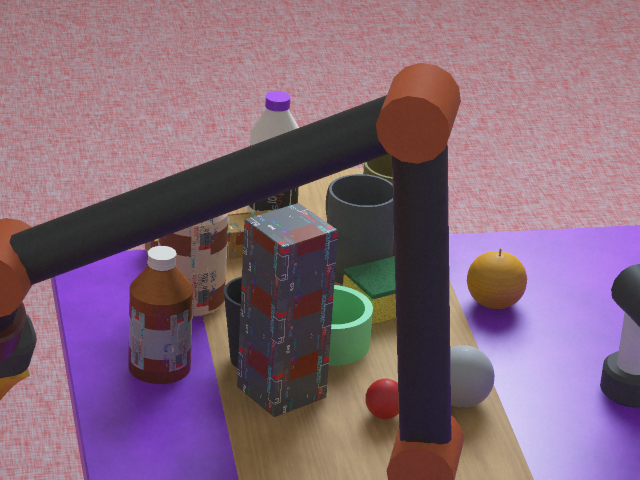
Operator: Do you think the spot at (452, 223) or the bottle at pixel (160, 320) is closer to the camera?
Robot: the bottle at pixel (160, 320)
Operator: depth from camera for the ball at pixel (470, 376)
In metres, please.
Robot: about 2.2 meters
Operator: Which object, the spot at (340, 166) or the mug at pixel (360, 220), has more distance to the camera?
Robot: the mug at pixel (360, 220)
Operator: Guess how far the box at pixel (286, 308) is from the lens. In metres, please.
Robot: about 2.1 meters
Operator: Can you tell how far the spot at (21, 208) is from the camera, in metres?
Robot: about 4.0 meters
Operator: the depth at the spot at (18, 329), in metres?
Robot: about 1.9 meters
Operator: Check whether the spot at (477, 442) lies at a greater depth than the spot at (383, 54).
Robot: no
